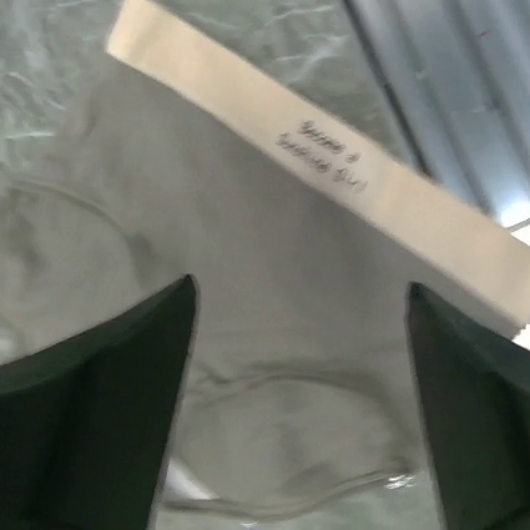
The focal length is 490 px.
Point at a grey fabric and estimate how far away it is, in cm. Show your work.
Pixel: (149, 193)
Opposite edges: (14, 183), (418, 465)
Size in the image = √((418 − 14)² + (465 − 183)²) = 493 px
Real size ≈ 29.1 cm
Distance from the camera = focal length × real size / size in the image = 490 × 29.1 / 493 = 28.9 cm
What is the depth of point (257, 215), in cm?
27.4
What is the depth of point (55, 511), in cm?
7.5
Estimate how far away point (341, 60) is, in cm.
26.6
